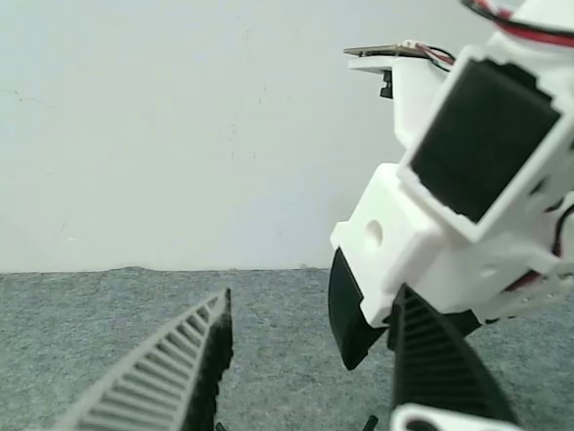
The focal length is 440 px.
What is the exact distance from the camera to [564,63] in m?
0.106

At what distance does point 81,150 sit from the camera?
414mm

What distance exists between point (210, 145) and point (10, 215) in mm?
205

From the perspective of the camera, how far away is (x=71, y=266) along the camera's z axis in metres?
0.450

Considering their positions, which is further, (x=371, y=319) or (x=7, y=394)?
(x=7, y=394)

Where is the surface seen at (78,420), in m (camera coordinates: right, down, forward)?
(-0.036, 0.035, 0.075)

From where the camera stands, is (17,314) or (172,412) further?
(17,314)

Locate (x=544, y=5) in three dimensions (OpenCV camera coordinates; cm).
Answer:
(6.4, -5.3, 11.3)

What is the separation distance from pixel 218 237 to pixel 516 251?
0.358 meters

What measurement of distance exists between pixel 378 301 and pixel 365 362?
21.8cm

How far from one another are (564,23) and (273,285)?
0.363 m

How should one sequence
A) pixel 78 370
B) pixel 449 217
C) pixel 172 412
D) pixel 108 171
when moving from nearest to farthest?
pixel 172 412 < pixel 449 217 < pixel 78 370 < pixel 108 171

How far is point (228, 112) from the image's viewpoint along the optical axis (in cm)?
42.1

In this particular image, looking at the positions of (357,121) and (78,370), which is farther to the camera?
(357,121)

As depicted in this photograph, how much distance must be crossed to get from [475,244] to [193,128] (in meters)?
0.337

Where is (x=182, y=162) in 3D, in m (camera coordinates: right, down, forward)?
(-0.102, -0.052, 0.431)

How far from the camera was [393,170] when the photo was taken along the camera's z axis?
14.6 cm

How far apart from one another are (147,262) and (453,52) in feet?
1.208

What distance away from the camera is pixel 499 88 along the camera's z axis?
0.113 metres

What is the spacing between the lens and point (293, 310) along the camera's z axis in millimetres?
403

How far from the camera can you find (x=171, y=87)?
40.7 cm

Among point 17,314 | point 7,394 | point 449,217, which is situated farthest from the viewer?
point 17,314

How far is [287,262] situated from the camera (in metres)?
0.484
